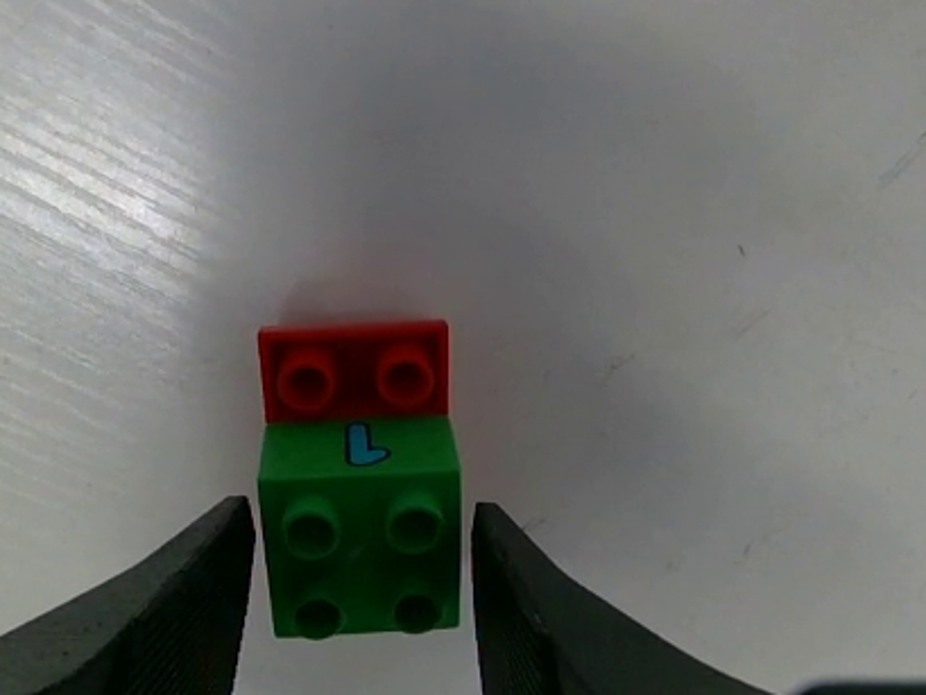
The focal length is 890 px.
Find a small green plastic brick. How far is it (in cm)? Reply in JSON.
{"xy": [363, 564], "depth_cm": 14.3}
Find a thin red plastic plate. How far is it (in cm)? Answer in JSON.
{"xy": [354, 370], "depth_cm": 14.8}
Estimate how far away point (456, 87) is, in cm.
14.7
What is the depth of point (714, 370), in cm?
17.2
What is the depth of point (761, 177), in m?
0.156
